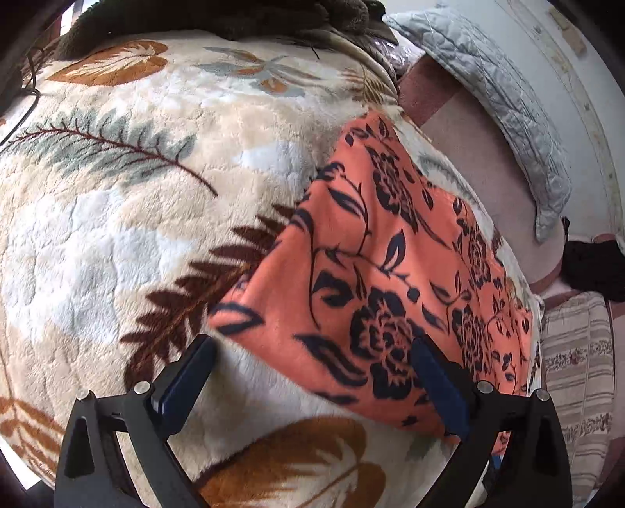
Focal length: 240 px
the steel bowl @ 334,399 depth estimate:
Not in this picture
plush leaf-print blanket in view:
Yes
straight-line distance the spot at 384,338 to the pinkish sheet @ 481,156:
52.4 cm
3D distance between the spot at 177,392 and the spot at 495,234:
58.4 cm
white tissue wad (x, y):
Not in view
